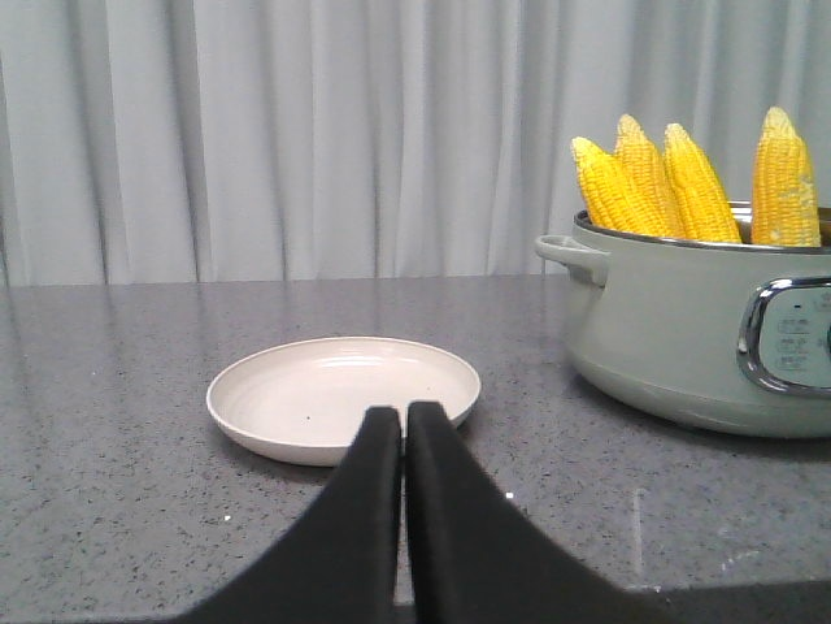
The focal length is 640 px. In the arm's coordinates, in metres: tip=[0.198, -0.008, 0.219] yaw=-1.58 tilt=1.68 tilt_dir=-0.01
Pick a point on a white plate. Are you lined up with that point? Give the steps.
White plate: pixel (340, 391)
Spot straight below the gripper: below the picture
Offset right in the picture ≈ -0.041 m
Offset up in the picture ≈ 0.346 m
Picture right, in the arm's axes = (cos(yaw), sin(yaw)) = (cos(-1.58), sin(-1.58)) = (-0.009, -1.000)
Picture up, in the arm's axes = (-sin(yaw), cos(yaw)) = (1.000, -0.009)
Move = offset right · picture right + offset up · picture up = -0.041 · (-0.009, -1.000) + 0.346 · (1.000, -0.009) = (0.346, 0.038) m
Goal = tip + move = (0.198, -0.008) + (0.346, 0.038) = (0.544, 0.030) m
Distance to move = √(0.346² + 0.038²) = 0.348 m
Lined up (within 0.02 m)? 0.348 ≥ 0.02, so no
